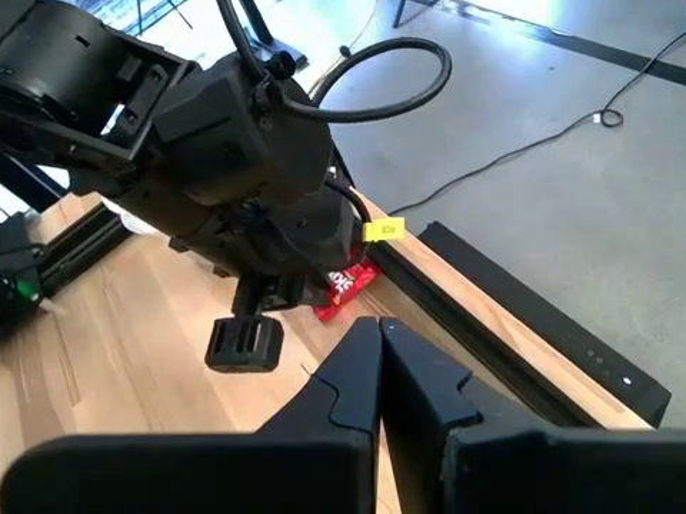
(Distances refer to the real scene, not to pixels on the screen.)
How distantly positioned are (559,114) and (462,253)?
1.06 m

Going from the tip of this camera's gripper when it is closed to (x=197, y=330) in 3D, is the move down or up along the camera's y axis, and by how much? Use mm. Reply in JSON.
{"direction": "down", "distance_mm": 54}

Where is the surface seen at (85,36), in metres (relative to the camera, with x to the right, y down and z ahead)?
(-0.122, -0.104, 0.216)

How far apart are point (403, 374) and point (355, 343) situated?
0.01 metres

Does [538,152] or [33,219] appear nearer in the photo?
[33,219]

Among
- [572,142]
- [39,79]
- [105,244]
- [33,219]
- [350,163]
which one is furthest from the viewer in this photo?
[350,163]

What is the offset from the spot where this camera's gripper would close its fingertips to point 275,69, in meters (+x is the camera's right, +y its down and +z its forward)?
(-0.041, -0.105, 0.104)

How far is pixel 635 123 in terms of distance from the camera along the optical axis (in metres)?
1.48

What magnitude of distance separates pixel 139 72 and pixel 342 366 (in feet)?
0.72

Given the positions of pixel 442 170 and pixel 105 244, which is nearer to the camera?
pixel 105 244

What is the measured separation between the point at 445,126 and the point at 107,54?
1659mm

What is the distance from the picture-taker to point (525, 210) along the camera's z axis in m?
1.44

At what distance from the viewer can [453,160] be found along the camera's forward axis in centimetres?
165.1

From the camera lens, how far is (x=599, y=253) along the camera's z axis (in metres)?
1.28

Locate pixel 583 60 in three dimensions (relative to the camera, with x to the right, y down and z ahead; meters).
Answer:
(0.886, -0.723, 1.702)

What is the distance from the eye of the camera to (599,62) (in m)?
1.67

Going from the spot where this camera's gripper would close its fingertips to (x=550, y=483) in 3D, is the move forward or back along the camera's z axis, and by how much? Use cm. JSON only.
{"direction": "back", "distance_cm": 7.2}

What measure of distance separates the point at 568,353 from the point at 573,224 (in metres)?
0.81

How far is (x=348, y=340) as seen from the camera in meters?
0.09

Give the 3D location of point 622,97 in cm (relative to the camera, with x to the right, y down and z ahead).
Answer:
(93.5, -53.3, 154.7)

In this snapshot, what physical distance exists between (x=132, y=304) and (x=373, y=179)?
4.330ft

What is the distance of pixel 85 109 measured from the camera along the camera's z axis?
0.21m

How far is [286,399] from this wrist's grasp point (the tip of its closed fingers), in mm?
300

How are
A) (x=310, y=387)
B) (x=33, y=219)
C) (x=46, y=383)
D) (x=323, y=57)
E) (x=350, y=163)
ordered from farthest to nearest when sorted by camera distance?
(x=323, y=57) > (x=350, y=163) > (x=33, y=219) > (x=46, y=383) > (x=310, y=387)

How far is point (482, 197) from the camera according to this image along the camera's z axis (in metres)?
1.52

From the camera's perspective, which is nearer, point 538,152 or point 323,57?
point 538,152

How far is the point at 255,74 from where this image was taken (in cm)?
20.8
